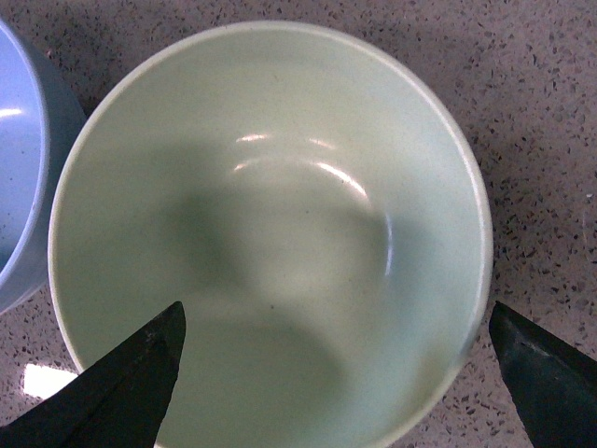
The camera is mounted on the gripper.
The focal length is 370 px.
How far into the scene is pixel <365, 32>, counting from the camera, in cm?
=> 16.1 cm.
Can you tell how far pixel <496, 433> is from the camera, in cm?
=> 14.5 cm.
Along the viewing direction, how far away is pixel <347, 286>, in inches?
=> 6.2 in.
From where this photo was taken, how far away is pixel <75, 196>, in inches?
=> 4.6 in.
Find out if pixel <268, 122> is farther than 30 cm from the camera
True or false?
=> False.
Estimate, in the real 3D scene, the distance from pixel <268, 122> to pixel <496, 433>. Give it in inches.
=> 6.0 in.
